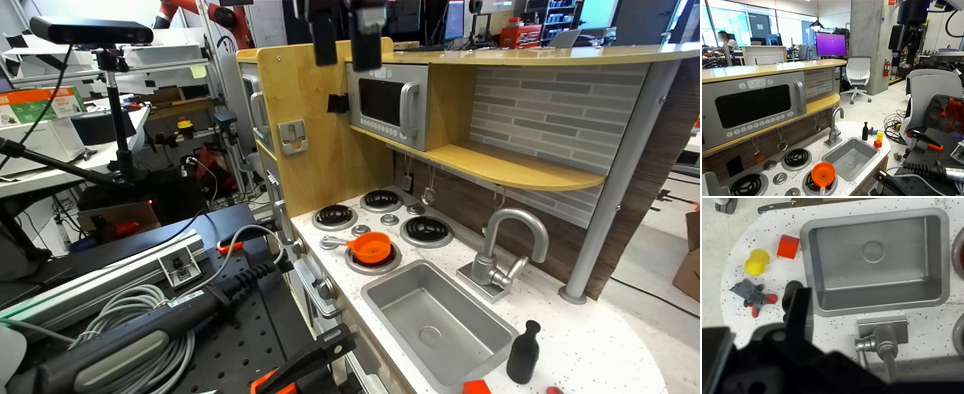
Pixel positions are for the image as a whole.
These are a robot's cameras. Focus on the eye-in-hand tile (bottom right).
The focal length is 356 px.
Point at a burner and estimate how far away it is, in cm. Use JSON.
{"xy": [959, 251], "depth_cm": 61.6}
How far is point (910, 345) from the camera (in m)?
0.67
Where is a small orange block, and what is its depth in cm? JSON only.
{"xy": [788, 247], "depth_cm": 57.7}
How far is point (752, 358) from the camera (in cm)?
11.1
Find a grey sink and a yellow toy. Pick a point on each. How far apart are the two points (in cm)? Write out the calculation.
Grey sink: pixel (875, 219), depth ~ 60.5 cm
Yellow toy: pixel (757, 261), depth ~ 61.0 cm
Difference in the image plane ~ 21.4 cm
Depth difference = 61.0 - 60.5 = 0.5 cm
Distance = sqrt(difference in the image plane**2 + depth difference**2) = sqrt(21.4**2 + 0.5**2) = 21.4 cm
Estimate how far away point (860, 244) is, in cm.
69.0
